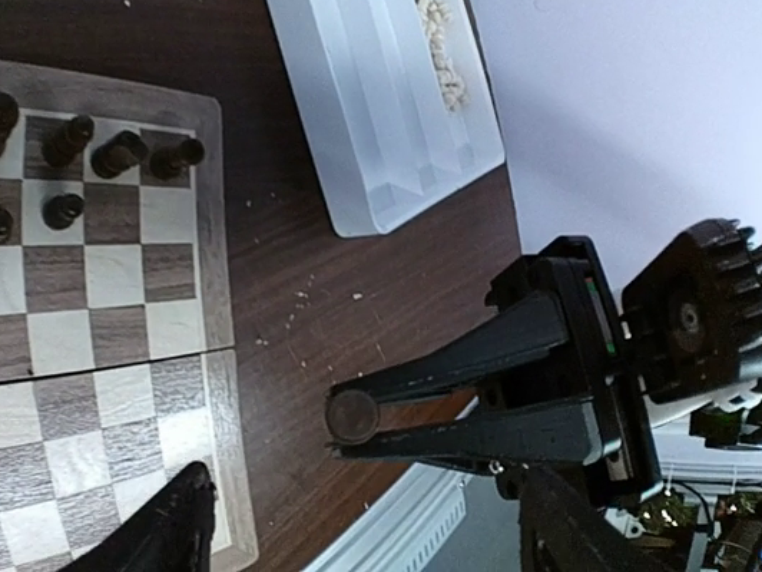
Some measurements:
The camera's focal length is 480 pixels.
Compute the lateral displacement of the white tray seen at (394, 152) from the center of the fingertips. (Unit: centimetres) right by 2.2 cm
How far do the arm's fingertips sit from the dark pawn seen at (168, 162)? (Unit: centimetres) 18.8 cm
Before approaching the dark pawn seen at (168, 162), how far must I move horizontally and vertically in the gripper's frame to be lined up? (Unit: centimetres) left by 10.0 cm, then up by 3.1 cm
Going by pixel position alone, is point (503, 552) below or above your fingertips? below
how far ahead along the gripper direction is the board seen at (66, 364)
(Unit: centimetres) 8.2 cm
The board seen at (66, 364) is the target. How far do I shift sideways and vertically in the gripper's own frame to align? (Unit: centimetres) left by 13.7 cm, then down by 4.1 cm
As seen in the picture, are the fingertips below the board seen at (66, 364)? yes
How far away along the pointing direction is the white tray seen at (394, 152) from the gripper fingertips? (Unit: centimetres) 36.2 cm
